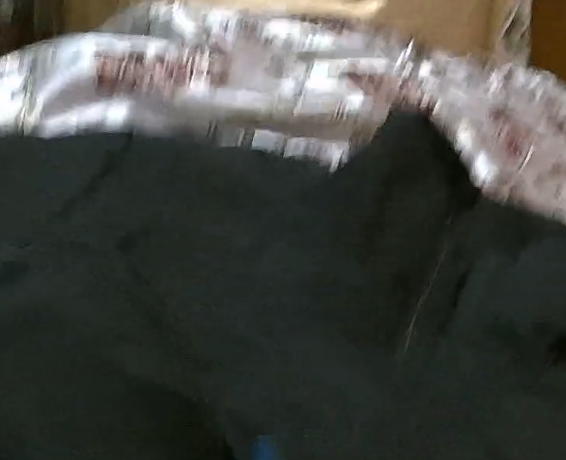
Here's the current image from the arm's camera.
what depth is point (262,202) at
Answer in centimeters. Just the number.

27.1

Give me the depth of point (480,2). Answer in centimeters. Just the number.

118.5

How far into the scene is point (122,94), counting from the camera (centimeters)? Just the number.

38.9

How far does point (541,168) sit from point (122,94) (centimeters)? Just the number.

50.2

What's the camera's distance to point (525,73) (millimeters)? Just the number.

1140

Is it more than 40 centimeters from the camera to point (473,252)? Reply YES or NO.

NO.

